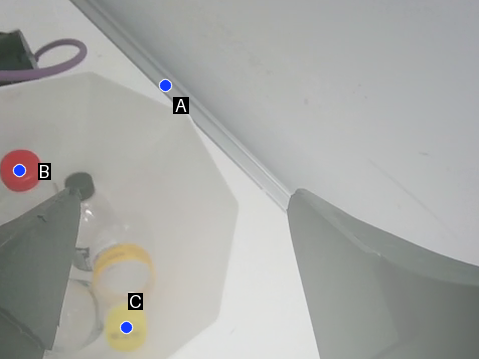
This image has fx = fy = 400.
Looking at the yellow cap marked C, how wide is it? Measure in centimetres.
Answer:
Maybe 3.2 centimeters.
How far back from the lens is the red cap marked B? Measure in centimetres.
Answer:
30.7 centimeters from the camera.
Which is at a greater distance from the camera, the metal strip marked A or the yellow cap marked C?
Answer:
The metal strip lies farther out.
